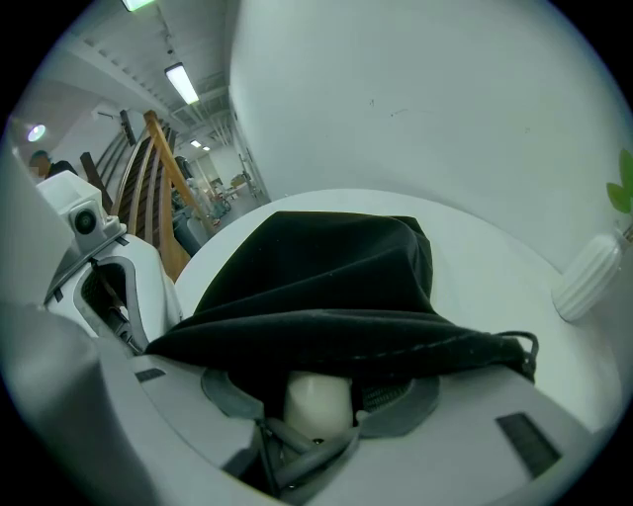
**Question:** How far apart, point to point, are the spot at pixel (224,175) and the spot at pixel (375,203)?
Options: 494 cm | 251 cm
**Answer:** 494 cm

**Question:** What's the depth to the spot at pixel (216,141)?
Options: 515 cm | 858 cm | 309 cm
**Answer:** 309 cm

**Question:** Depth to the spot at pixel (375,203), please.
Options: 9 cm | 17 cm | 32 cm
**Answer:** 32 cm

